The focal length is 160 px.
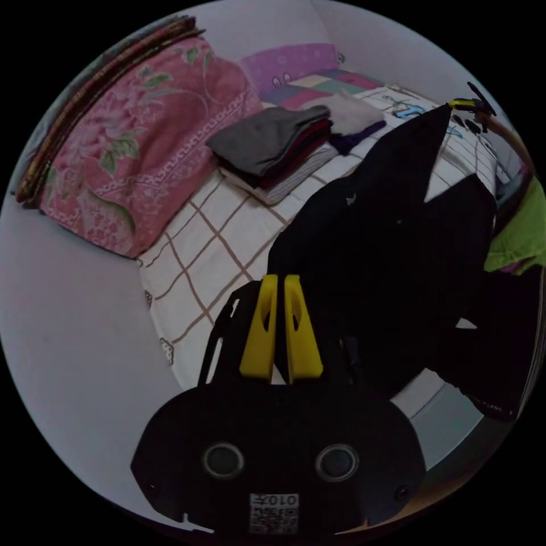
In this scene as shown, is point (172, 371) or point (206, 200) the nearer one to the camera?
point (172, 371)

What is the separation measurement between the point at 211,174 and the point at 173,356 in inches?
28.37

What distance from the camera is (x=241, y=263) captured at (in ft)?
1.540

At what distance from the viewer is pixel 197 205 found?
610mm

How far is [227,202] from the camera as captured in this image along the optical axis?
0.559 meters

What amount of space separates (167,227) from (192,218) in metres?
0.147

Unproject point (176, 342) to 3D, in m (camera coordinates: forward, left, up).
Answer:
(0.467, 0.342, -0.223)

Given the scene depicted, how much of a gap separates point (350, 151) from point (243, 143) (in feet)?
1.230

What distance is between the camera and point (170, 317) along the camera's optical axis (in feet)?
1.666

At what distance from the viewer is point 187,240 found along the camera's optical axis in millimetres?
586

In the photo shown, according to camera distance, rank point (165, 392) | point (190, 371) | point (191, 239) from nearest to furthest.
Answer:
point (165, 392)
point (190, 371)
point (191, 239)

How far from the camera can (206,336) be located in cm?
45.3

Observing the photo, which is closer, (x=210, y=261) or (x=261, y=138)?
(x=261, y=138)

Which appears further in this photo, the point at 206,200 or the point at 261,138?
the point at 206,200

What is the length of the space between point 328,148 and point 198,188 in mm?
544

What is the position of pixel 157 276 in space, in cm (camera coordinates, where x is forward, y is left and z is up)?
(58.5, 51.3, 0.6)

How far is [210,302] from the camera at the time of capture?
1.579 feet

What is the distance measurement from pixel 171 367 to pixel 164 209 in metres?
0.599

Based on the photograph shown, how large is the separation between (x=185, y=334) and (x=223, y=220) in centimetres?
42.6

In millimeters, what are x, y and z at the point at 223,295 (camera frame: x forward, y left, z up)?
(468, 157, -53)

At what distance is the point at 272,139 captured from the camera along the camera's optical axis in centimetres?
34.9

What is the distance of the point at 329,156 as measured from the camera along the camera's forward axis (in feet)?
1.418

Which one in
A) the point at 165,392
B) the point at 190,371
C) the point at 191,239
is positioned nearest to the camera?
the point at 165,392
